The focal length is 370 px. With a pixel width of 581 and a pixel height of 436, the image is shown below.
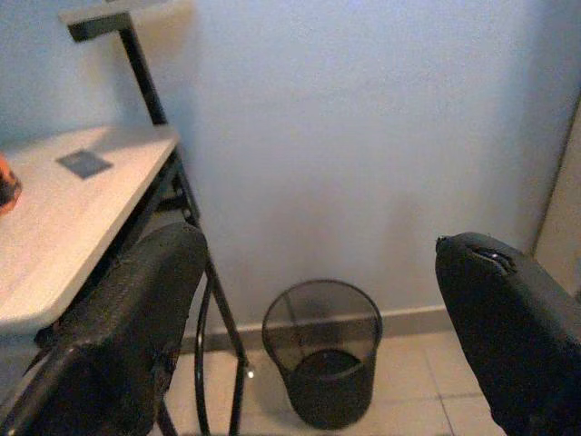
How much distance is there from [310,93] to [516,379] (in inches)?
26.03

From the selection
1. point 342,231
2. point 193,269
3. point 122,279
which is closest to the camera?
point 122,279

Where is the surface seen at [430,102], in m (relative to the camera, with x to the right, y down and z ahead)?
(0.255, -0.215, 0.692)

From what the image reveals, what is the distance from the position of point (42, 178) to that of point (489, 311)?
23.66 inches

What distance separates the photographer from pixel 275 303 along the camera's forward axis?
34.12 inches

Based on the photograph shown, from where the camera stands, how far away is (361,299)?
865mm

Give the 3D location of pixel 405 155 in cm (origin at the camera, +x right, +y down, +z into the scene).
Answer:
(22.5, -12.4, 75.0)

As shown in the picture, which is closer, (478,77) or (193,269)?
(193,269)

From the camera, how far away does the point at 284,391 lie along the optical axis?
950 millimetres

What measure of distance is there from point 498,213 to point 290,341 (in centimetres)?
60.1

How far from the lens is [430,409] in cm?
88.7

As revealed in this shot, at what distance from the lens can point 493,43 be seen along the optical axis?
0.639 meters

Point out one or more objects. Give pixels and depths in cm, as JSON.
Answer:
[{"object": "wastebasket", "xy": [324, 364], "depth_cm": 98.7}]

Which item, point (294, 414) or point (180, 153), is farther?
point (294, 414)

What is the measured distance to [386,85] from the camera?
67.4cm

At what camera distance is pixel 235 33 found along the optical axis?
24.42 inches

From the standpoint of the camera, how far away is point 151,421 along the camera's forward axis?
6.9cm
